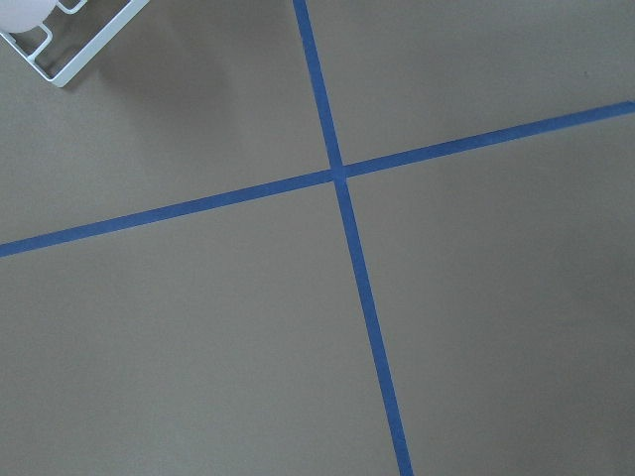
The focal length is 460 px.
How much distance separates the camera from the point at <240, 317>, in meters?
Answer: 0.367 meters
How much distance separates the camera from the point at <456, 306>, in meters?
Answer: 0.360 meters
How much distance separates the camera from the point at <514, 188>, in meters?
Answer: 0.359 meters
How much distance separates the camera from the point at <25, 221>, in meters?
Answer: 0.376 meters
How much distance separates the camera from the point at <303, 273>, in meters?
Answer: 0.366 meters
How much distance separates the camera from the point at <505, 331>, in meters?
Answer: 0.358 meters
